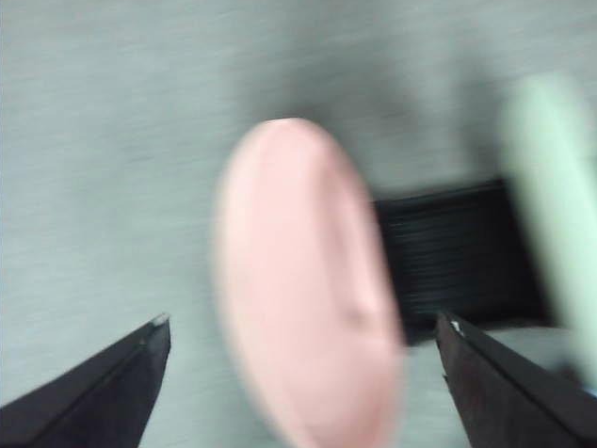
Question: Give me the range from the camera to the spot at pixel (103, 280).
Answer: Somewhere near 376mm.

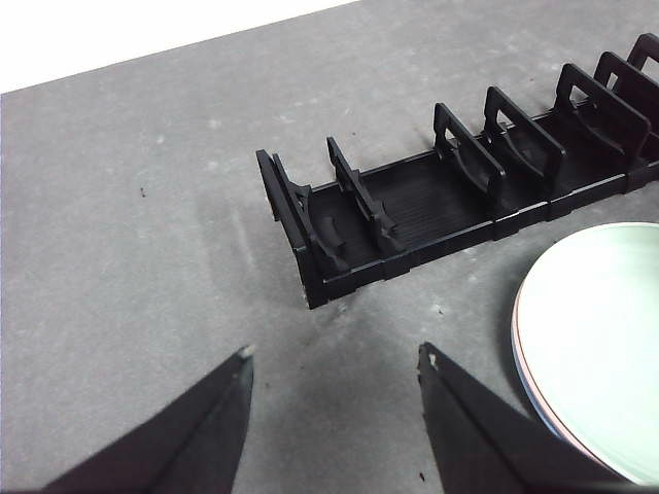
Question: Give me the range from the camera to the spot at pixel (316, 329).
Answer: Somewhere near 373mm.

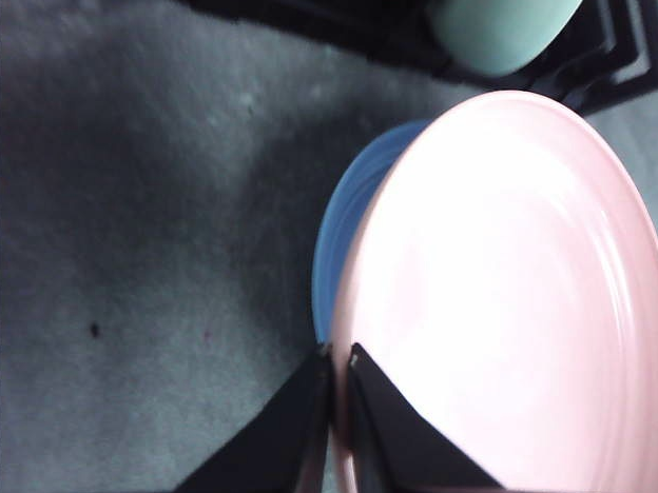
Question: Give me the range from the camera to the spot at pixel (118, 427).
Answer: Somewhere near 185mm.

